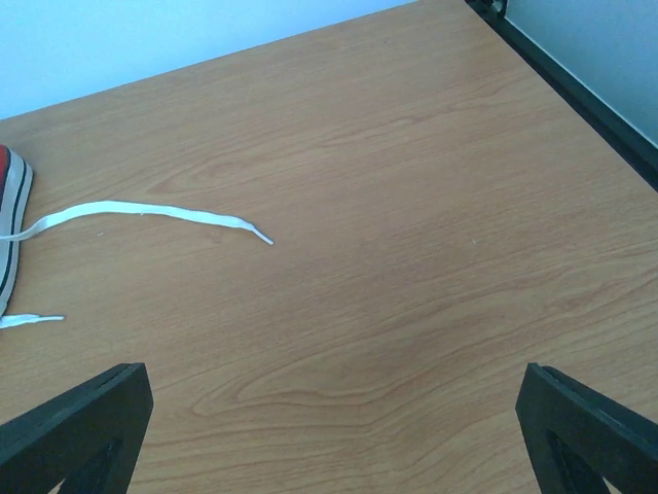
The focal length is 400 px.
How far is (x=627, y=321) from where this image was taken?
0.221 metres

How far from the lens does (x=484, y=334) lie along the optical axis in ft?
0.752

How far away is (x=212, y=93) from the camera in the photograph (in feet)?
1.374

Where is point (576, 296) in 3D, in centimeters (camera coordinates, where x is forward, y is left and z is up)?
(23.4, -14.4, -3.0)

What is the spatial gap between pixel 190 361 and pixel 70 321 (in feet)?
0.335

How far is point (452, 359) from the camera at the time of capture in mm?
224

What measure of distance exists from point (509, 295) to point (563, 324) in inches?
1.27

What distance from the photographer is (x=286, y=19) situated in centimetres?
45.7

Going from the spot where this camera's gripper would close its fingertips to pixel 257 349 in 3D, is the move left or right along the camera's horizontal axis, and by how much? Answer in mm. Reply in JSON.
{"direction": "left", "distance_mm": 45}

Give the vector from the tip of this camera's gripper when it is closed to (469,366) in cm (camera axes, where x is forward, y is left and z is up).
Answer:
(12.5, -7.6, -3.2)

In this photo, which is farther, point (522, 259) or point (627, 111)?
point (627, 111)

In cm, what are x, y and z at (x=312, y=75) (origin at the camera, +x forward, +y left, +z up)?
(40.8, 1.8, 17.3)

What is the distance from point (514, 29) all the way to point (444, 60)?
0.160m

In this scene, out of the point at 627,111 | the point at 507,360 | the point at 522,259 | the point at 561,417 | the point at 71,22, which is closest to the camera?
the point at 561,417

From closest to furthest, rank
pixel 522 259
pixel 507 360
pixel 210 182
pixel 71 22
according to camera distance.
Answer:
pixel 507 360 → pixel 522 259 → pixel 210 182 → pixel 71 22

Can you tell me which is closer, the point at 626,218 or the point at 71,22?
the point at 626,218

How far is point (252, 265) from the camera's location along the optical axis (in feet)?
0.928

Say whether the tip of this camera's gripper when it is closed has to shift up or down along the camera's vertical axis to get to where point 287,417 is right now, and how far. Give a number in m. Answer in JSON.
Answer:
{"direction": "down", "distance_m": 0.060}

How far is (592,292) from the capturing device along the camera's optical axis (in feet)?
0.765

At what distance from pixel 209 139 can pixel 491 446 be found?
32.7 centimetres

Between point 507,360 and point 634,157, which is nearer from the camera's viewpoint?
point 507,360

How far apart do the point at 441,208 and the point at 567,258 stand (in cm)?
8.5

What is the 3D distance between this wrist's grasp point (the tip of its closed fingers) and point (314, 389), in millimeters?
139

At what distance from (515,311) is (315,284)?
0.123 m

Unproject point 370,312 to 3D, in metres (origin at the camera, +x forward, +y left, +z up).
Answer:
(0.248, -0.025, -0.041)

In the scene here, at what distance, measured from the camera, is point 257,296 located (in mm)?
267

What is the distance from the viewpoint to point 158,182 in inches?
13.75
